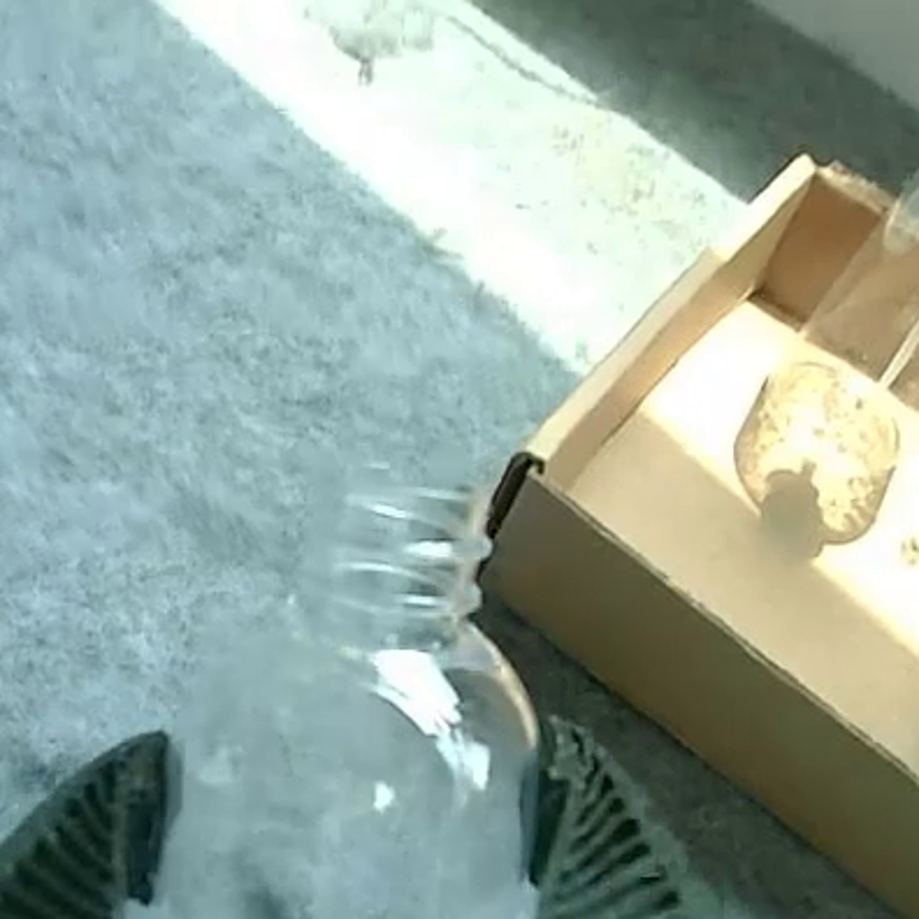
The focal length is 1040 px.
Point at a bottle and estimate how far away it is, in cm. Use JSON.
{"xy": [349, 743], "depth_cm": 11.6}
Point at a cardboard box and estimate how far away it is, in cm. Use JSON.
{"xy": [634, 511], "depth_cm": 25.4}
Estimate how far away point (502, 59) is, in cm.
35.2
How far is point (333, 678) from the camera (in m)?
0.117
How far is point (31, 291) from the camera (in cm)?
25.3
